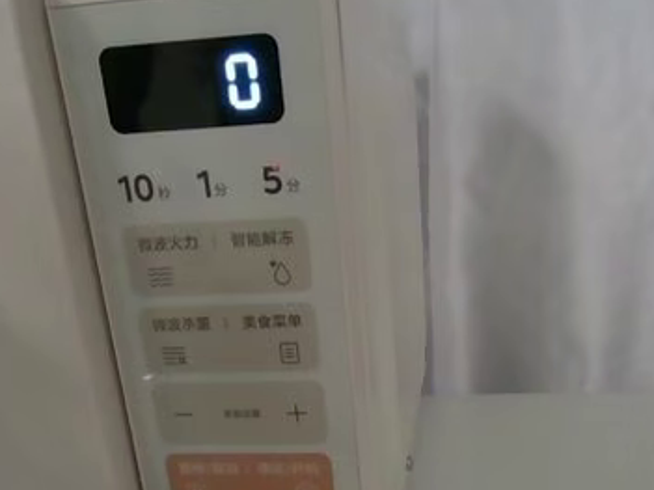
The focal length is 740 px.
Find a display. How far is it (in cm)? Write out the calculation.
Pixel: (204, 84)
Edge pixels: (105, 92), (280, 77)
Apparent size = sqrt((280 - 105)^2 + (92 - 77)^2) = 176 px
True size: about 5.1 cm
Depth = focal length * true size / apparent size = 740 * 5.1 / 176 = 21.4 cm
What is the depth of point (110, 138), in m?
0.21
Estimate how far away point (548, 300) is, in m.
0.56
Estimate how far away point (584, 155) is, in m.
0.53
